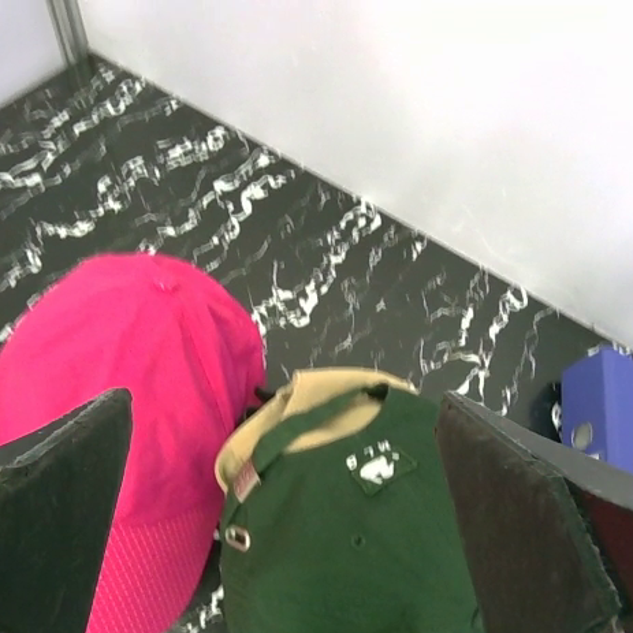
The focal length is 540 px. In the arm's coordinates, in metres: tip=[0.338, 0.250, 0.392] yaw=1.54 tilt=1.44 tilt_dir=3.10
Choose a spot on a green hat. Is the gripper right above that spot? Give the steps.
Green hat: pixel (343, 563)
Going straight down, the gripper lands at: (257, 533)
Offset right in the image ~ 0.040 m
Offset up in the image ~ -0.021 m
Image right, in the arm's axes = (cos(yaw), sin(yaw)) = (cos(1.54), sin(1.54)) = (0.031, 1.000)
Image up, in the arm's axes = (-sin(yaw), cos(yaw)) = (-1.000, 0.031)
Move = offset right * image right + offset up * image up = 0.040 * (0.031, 1.000) + (-0.021) * (-1.000, 0.031) = (0.022, 0.039) m
Goal = tip + move = (0.338, 0.250) + (0.022, 0.039) = (0.360, 0.289) m
Length of the move = sqrt(0.022**2 + 0.039**2) = 0.045 m
Lined up (within 0.02 m)? 0.045 >= 0.02, so no
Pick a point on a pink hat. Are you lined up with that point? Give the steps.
Pink hat: pixel (140, 321)
Going straight down, the gripper lands at: (257, 533)
Offset right in the image ~ -0.070 m
Offset up in the image ~ 0.105 m
Image right, in the arm's axes = (cos(yaw), sin(yaw)) = (cos(1.54), sin(1.54)) = (0.031, 1.000)
Image up, in the arm's axes = (-sin(yaw), cos(yaw)) = (-1.000, 0.031)
Move = offset right * image right + offset up * image up = -0.070 * (0.031, 1.000) + 0.105 * (-1.000, 0.031) = (-0.107, -0.067) m
Goal = tip + move = (0.338, 0.250) + (-0.107, -0.067) = (0.231, 0.183) m
Length of the move = sqrt((-0.107)**2 + (-0.067)**2) = 0.126 m
Lined up (within 0.02 m)? 0.126 >= 0.02, so no
